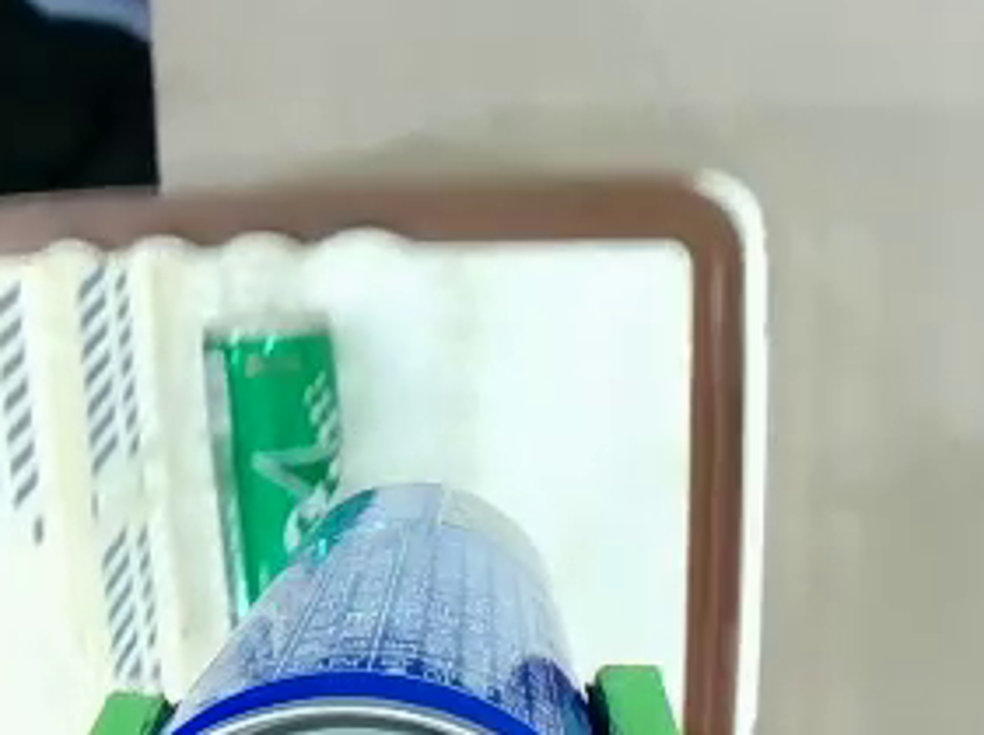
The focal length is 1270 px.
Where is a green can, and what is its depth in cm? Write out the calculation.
Position in the image: (271, 369)
Opposite edges: (218, 469), (337, 459)
Size in pixels = √((337 − 218)² + (469 − 459)²) = 119 px
Actual size ≈ 4.5 cm
Distance from the camera = focal length × actual size / size in pixels = 1270 × 4.5 / 119 = 48.0 cm
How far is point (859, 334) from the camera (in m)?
0.448
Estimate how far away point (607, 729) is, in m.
0.138
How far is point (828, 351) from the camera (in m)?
0.453
